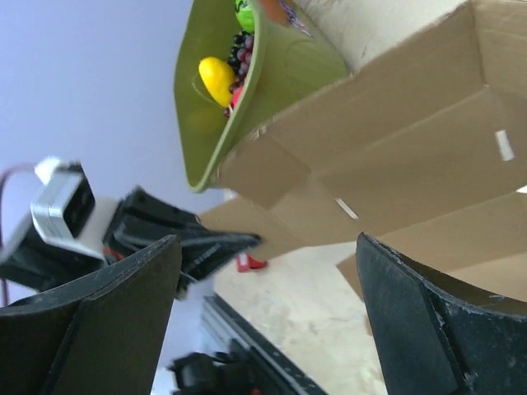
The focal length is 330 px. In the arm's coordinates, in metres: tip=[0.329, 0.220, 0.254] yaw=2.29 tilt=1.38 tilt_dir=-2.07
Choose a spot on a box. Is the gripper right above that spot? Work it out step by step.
Box: pixel (407, 154)
Where the gripper would land: (516, 266)
Gap right in the image ≈ 0.017 m, after correcting for the viewing angle (in raw pixels, the point is left of the landing spot)
Gap up in the image ≈ 0.058 m
Image right, in the arm's axes = (cos(yaw), sin(yaw)) = (cos(2.29), sin(2.29)) = (-0.659, 0.752)
Image up, in the arm's axes = (-sin(yaw), cos(yaw)) = (-0.752, -0.659)
Move = gap right × image right + gap up × image up = 0.017 × (-0.659, 0.752) + 0.058 × (-0.752, -0.659) = (-0.055, -0.025) m
New position = tip + move = (0.329, 0.220) + (-0.055, -0.025) = (0.274, 0.195) m
Distance to move = √((-0.055)² + (-0.025)²) = 0.060 m
Lined up (within 0.02 m)? 0.060 ≥ 0.02, so no
